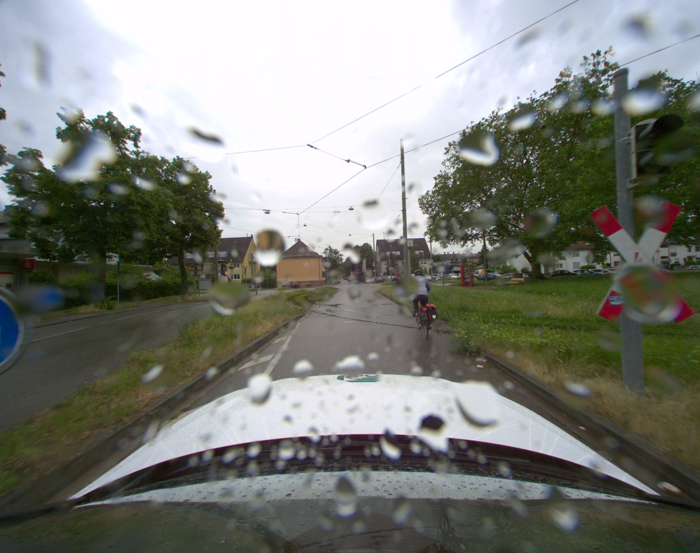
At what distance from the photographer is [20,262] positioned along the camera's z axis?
16.3 metres

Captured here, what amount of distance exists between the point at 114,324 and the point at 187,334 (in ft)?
15.6

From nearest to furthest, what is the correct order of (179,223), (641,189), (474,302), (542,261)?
(542,261) < (474,302) < (641,189) < (179,223)

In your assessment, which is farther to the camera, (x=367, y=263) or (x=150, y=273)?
(x=367, y=263)

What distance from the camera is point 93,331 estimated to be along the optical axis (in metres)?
2.15

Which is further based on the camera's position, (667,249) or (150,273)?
(667,249)

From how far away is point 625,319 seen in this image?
6352 mm

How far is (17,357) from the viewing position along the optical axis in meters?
1.93

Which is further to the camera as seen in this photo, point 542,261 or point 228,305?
point 228,305

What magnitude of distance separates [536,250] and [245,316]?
796cm

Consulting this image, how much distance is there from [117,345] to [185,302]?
888 inches

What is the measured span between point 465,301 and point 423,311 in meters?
3.91

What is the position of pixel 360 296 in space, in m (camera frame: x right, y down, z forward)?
(0.43, 1.73, 21.72)

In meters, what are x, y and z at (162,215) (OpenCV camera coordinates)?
(-12.31, -3.73, 16.74)

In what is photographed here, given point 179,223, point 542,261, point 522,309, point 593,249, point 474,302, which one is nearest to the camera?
point 542,261

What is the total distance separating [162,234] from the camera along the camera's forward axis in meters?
19.0

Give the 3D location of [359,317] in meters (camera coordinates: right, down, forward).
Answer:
(0.16, 1.59, 9.85)

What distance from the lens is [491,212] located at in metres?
24.1

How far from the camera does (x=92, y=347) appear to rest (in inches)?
83.9

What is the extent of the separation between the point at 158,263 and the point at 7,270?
9.10 m

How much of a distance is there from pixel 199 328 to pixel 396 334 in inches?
194

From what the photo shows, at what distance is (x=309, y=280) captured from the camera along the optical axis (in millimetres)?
60433

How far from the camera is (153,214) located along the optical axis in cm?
1583
